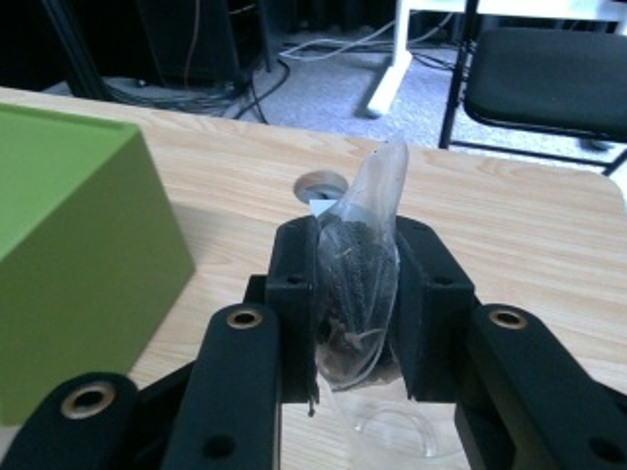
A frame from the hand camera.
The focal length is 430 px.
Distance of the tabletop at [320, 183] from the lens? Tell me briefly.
Roughly 40.8 cm from the viewpoint.

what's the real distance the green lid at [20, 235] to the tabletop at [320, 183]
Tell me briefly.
That's roughly 26.8 cm.

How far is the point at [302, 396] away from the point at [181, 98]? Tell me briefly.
roughly 168.0 cm

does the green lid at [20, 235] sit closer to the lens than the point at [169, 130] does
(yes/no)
yes

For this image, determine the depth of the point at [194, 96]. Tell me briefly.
160.8 cm or so.

